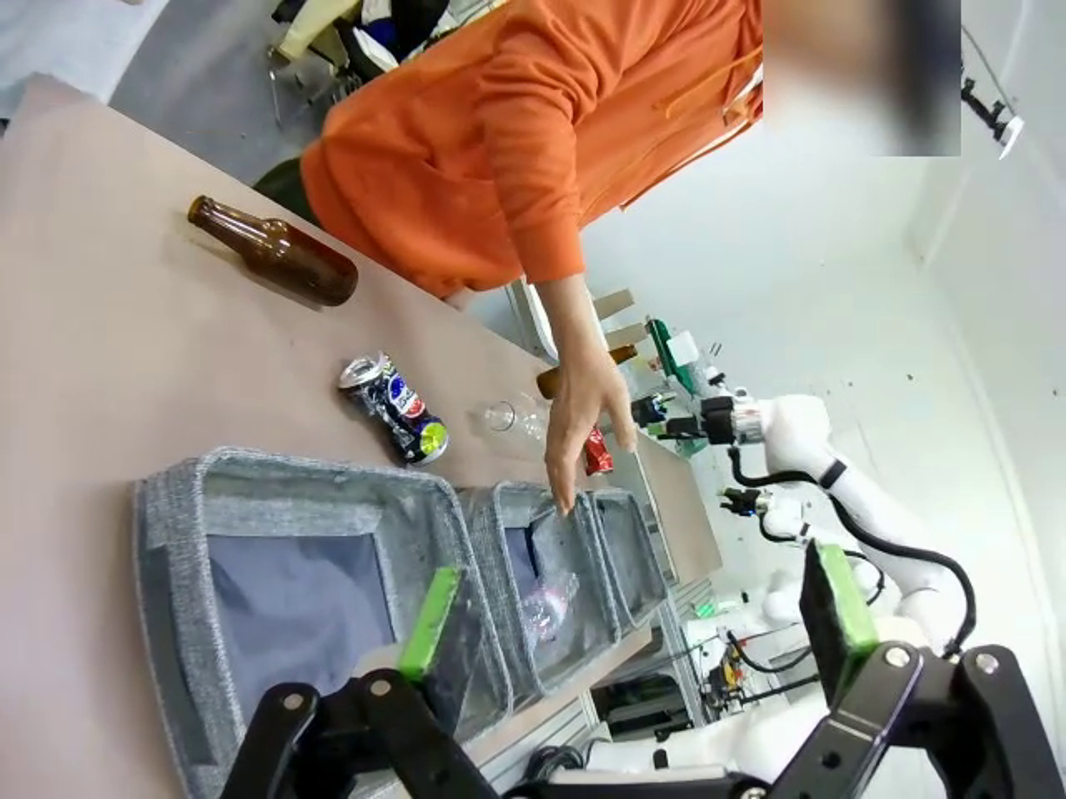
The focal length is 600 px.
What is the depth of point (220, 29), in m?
1.961
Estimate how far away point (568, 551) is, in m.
0.824
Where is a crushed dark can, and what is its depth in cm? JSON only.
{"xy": [372, 383], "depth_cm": 57.4}
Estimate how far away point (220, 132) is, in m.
1.835
